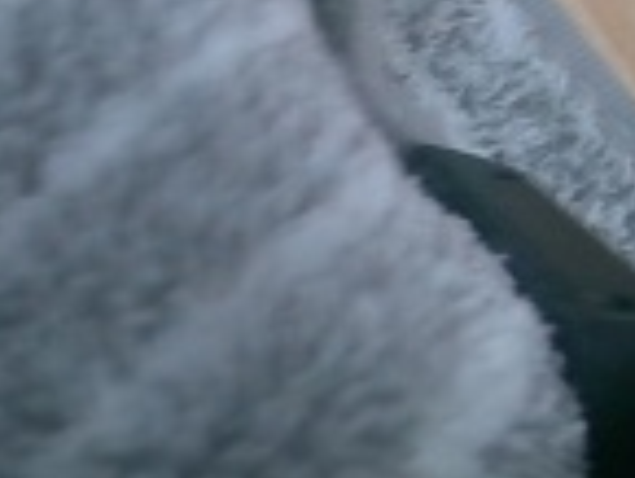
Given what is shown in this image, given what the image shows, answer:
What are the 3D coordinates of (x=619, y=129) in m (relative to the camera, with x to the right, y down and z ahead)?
(0.031, -0.012, 0.108)

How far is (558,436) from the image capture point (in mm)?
78

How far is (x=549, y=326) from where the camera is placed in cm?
7.9

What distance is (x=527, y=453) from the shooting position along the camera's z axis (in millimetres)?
77

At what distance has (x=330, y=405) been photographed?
73 millimetres

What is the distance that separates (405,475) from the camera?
0.242 feet

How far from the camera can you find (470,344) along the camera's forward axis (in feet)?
0.25

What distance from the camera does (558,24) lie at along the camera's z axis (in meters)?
0.11

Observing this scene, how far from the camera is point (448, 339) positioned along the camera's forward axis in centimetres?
7.6

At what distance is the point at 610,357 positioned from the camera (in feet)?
0.26
